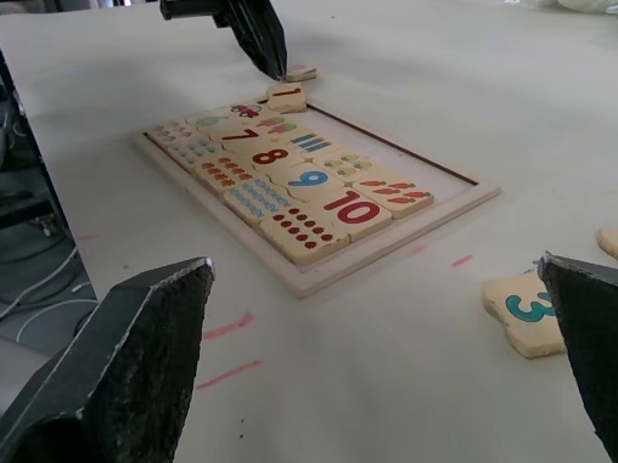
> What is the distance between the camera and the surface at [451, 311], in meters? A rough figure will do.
0.18 m
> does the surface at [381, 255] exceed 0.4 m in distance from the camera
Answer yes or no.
No
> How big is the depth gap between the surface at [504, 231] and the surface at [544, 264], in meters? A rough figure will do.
0.12 m
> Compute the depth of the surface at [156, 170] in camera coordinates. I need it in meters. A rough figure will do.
0.28 m
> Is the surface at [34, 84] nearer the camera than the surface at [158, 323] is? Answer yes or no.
No
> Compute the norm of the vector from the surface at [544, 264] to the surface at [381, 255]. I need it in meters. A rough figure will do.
0.11 m
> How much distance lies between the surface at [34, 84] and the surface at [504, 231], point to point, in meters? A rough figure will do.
0.43 m
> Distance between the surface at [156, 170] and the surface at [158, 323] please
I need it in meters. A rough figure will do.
0.22 m
